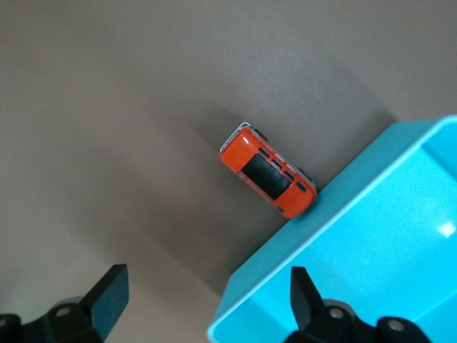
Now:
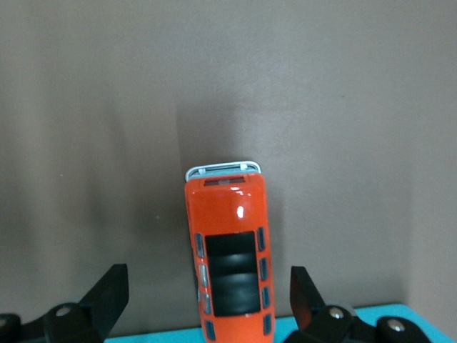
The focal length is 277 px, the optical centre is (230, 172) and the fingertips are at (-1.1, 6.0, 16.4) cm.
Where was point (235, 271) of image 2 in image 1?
[265, 173]
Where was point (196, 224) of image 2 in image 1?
[235, 170]
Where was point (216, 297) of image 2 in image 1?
[267, 191]
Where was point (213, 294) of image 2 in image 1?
[264, 190]
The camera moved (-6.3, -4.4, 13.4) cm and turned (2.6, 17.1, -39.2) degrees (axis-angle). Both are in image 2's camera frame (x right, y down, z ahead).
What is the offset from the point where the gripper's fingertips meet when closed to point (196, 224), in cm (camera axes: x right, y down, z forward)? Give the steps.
Same point in image 1: (235, 170)
Lens distortion: small
With the camera's turn undone = (235, 170) rotated by (-2.6, -17.1, 39.2) degrees = (153, 157)
Disparity in y = 157 - 224 = -67 px
Pixels from centre = 157 - 172 = -15 px
Depth = (focal length * move down - pixels from centre * move ahead) / disparity = (277 * (-4.4) - (-15) * 13.4) / (-67) = (-1218.8 - (-201)) / (-67) = -1017.8 / (-67) = 15.2 cm
Right of the camera = (x - centre x) * depth / focal length = (196 - 230) * 15.2 / 277 = -1.9 cm
Down from the camera = (y - centre y) * depth / focal length = (224 - 172) * 15.2 / 277 = 2.9 cm
Offset = (right, down, depth) - fingertips = (-1.9, 2.9, 15.2) - (-1.1, 6.0, 16.4) = (-0.8, -3.1, -1.2) cm
Is that point where the fingertips would close? no
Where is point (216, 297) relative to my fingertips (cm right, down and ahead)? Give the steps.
Same point in image 1: (267, 191)
Lens distortion: small
With the camera's turn undone = (267, 191) rotated by (-2.6, -17.1, 39.2) degrees = (165, 195)
Disparity in y = 195 - 297 = -102 px
Pixels from centre = 195 - 172 = 23 px
Depth = (focal length * move down - pixels from centre * move ahead) / disparity = (277 * (-4.4) - 23 * 13.4) / (-102) = (-1218.8 - 308.2) / (-102) = -1527 / (-102) = 15.0 cm
Right of the camera = (x - centre x) * depth / focal length = (216 - 230) * 15.0 / 277 = -0.8 cm
Down from the camera = (y - centre y) * depth / focal length = (297 - 172) * 15.0 / 277 = 6.8 cm
Offset = (right, down, depth) - fingertips = (-0.8, 6.8, 15.0) - (-1.1, 6.0, 16.4) = (0.3, 0.8, -1.4) cm
Is that point where the fingertips would close? yes
